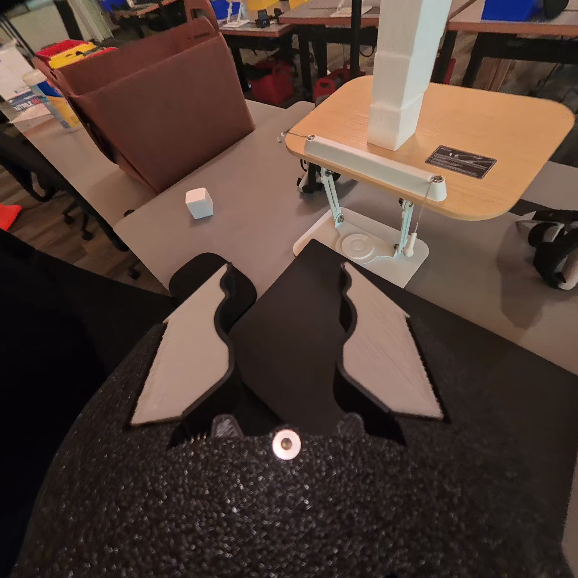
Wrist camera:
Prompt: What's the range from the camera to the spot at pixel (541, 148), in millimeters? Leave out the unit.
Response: 290

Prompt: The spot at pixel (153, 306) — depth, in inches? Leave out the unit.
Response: 16.4

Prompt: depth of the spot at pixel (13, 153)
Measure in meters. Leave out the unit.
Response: 0.791

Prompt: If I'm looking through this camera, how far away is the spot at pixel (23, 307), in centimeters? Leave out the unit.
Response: 21.4

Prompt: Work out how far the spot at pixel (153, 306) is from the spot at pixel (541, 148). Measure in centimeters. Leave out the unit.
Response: 58.4

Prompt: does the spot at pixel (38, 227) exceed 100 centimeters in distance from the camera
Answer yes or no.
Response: Yes

